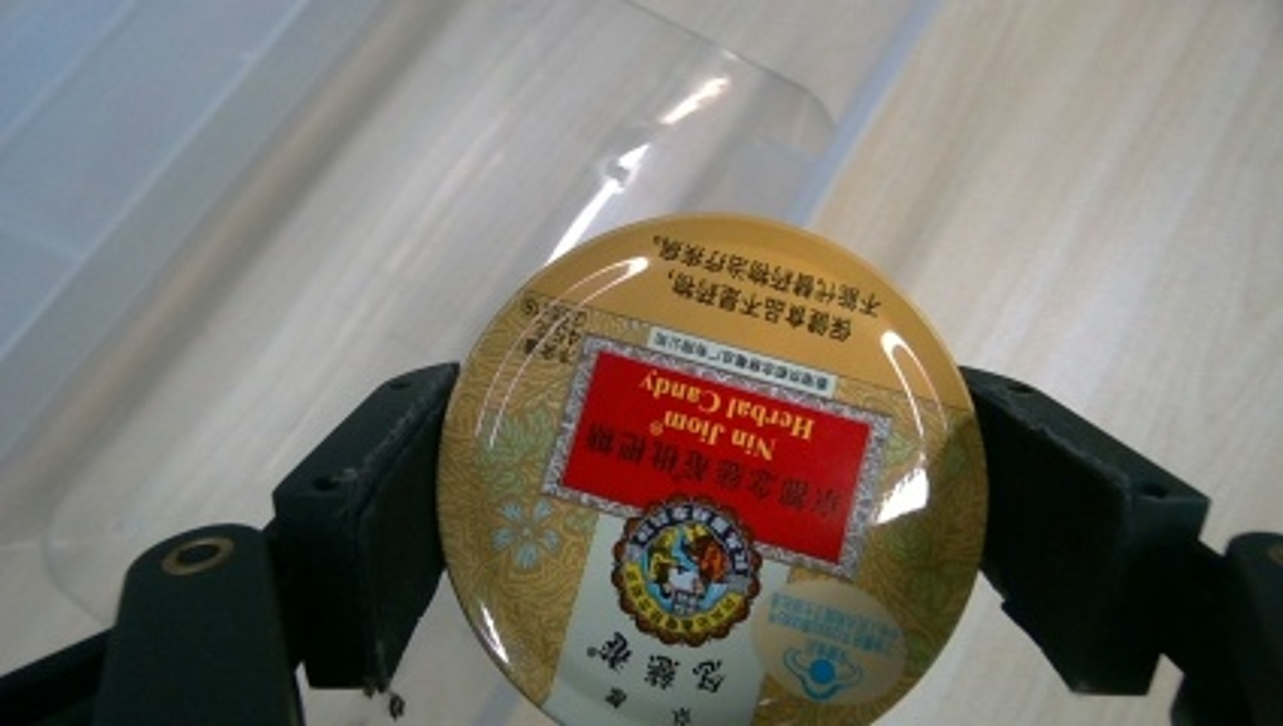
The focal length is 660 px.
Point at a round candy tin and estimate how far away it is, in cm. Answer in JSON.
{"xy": [715, 488], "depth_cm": 7.8}
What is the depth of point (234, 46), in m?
0.276
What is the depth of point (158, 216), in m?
0.258
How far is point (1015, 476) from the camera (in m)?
0.081
